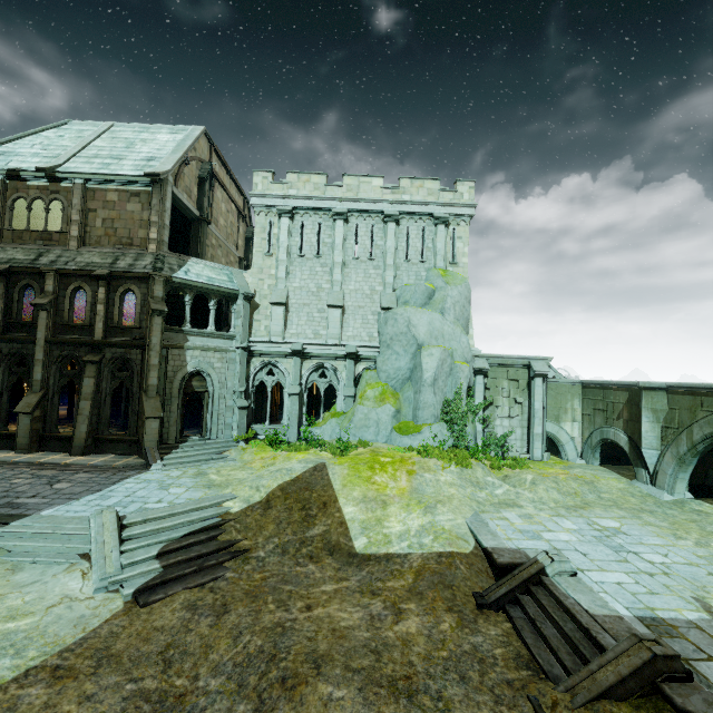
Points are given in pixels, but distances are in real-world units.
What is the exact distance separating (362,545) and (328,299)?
549 inches

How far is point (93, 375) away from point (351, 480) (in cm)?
1363

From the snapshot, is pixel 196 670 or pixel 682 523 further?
pixel 682 523

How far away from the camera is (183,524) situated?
36.8ft

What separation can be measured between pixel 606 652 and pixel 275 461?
1368cm

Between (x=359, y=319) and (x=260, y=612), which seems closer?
(x=260, y=612)

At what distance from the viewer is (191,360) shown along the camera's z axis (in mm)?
19266

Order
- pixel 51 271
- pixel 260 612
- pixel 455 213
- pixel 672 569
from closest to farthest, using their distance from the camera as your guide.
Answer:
pixel 260 612 → pixel 672 569 → pixel 51 271 → pixel 455 213

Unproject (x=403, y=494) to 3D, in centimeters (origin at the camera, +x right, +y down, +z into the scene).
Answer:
(180, 524, 1359)

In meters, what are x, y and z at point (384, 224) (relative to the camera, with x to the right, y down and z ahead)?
(1.77, -8.23, 22.22)

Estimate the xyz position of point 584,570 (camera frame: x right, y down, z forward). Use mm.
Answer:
(5831, 5489, 9125)

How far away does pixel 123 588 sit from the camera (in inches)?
343

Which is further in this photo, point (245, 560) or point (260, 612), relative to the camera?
point (245, 560)

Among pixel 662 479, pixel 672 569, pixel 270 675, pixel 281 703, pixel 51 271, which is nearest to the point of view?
pixel 281 703

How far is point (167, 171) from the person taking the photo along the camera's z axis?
19469 millimetres

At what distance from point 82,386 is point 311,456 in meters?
11.6

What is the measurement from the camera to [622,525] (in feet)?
40.2

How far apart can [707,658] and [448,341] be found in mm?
15172

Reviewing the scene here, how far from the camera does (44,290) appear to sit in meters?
18.0

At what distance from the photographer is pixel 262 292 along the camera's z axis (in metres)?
21.9

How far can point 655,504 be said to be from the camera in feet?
47.9

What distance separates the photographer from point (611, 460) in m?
20.6

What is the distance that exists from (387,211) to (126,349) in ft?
54.1
